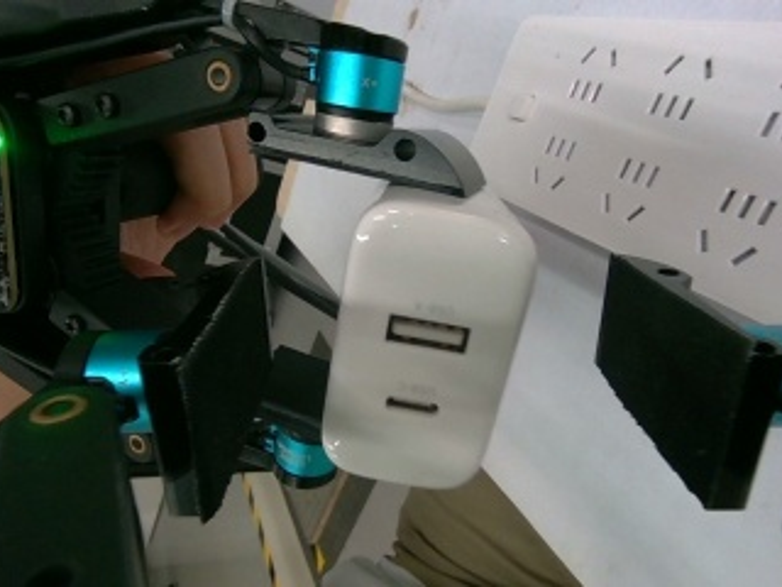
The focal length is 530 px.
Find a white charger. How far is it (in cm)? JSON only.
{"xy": [438, 277], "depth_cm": 6.7}
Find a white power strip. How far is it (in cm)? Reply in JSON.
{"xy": [695, 140], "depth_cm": 18.2}
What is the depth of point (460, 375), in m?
0.071
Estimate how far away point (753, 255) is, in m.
0.162
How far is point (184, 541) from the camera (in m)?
2.574
